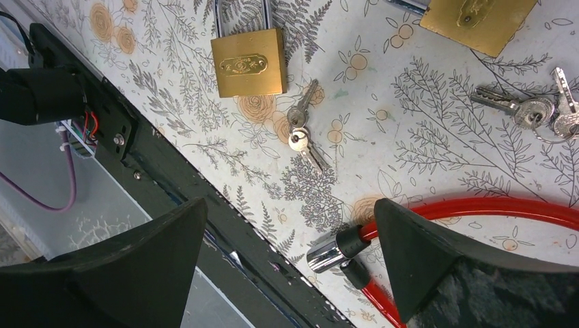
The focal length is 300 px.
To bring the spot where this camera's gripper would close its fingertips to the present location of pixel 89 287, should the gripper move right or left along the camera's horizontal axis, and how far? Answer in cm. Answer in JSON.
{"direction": "left", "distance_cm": 4.4}

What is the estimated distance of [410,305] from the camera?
10.5 centimetres

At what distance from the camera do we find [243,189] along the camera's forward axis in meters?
0.311

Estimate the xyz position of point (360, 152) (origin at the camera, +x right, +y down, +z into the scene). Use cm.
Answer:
(5.5, -1.2, 24.1)

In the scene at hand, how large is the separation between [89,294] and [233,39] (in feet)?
0.724

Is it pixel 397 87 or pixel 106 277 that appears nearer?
pixel 106 277

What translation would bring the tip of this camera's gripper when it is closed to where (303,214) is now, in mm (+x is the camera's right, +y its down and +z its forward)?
(12, 28, 137)

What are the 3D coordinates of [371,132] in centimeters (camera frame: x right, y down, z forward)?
(6.2, -2.7, 23.2)

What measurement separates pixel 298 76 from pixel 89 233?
0.473 metres

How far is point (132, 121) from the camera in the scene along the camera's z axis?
1.142ft

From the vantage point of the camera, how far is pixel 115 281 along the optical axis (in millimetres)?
74

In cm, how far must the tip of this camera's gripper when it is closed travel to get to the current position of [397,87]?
12.5

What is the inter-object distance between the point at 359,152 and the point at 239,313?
0.889ft

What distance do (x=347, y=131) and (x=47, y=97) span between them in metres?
0.328

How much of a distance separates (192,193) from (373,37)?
258 millimetres

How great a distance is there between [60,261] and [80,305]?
1.6 centimetres

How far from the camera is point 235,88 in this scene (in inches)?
10.06

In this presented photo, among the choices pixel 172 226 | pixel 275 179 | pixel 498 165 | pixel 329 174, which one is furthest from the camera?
pixel 275 179

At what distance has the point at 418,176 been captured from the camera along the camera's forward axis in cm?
22.6

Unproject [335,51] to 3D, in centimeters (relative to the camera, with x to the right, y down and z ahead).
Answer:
(3.3, -8.8, 22.4)

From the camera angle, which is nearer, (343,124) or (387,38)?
(387,38)

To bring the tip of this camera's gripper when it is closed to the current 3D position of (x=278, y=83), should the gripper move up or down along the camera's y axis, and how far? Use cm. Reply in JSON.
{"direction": "up", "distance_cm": 8.6}

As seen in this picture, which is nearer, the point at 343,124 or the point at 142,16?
the point at 343,124

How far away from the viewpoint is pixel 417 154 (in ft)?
0.726

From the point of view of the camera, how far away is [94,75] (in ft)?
1.187

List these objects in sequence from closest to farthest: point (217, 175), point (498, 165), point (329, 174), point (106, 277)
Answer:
1. point (106, 277)
2. point (498, 165)
3. point (329, 174)
4. point (217, 175)

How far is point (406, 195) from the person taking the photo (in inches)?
9.25
